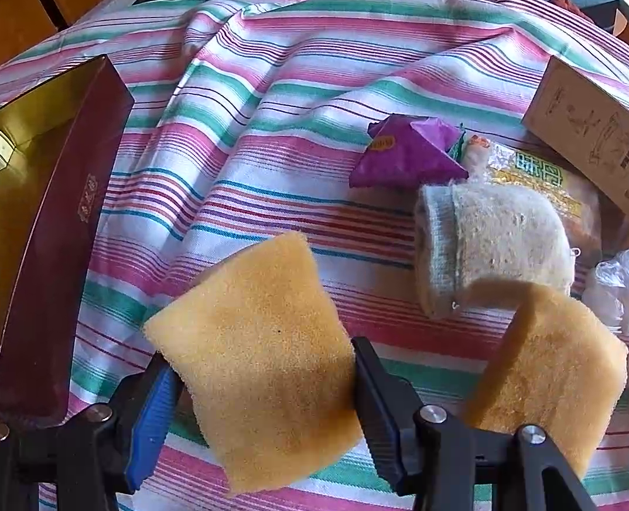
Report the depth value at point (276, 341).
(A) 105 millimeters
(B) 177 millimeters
A
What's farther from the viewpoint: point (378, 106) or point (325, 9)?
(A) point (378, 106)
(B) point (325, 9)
B
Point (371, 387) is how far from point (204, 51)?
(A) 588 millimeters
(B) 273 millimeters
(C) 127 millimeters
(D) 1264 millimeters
B
